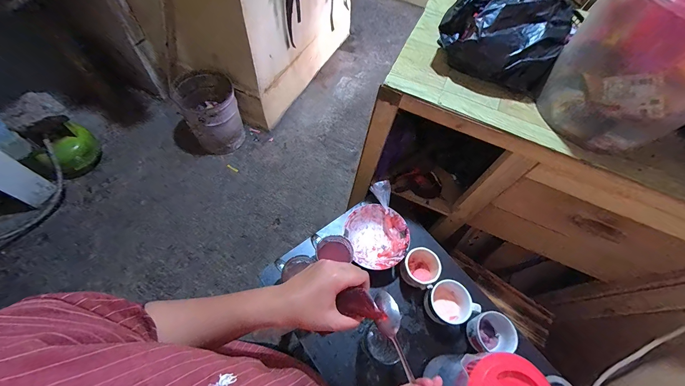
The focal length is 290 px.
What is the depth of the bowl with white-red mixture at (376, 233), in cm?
68.3
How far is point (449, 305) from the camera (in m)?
0.59
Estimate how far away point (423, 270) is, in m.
0.62
